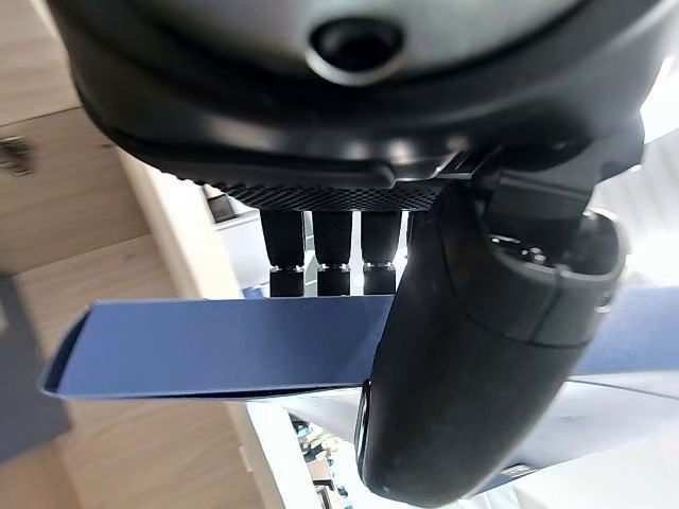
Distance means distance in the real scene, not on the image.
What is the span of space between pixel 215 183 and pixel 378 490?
0.087 meters

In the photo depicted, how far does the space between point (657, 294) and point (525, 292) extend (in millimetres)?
114

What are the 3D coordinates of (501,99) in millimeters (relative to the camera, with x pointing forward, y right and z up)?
(51, 23, 27)

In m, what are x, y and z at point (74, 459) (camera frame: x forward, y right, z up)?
(0.499, -0.441, -0.302)

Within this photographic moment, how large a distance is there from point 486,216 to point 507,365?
2.7cm

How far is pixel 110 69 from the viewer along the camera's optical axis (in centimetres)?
4.8

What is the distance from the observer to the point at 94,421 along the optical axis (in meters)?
0.546

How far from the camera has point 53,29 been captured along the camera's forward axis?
220mm

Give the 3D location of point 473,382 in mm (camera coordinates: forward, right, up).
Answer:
(62, 23, -22)

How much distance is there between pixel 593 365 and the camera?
0.114m

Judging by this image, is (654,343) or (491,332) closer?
(491,332)

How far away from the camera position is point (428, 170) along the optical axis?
66 mm

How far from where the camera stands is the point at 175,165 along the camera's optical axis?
6.2 cm

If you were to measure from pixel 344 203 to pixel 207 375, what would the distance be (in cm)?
7.0

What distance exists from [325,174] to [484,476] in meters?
0.076

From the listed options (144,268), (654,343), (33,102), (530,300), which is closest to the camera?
(530,300)

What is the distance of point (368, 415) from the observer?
89 millimetres

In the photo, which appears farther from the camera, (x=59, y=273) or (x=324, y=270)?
(x=59, y=273)

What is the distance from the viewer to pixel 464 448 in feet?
0.225

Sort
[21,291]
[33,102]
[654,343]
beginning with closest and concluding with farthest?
[654,343] < [33,102] < [21,291]

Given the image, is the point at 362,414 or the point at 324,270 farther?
the point at 324,270

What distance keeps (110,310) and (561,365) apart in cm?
13.2

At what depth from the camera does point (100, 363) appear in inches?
4.03
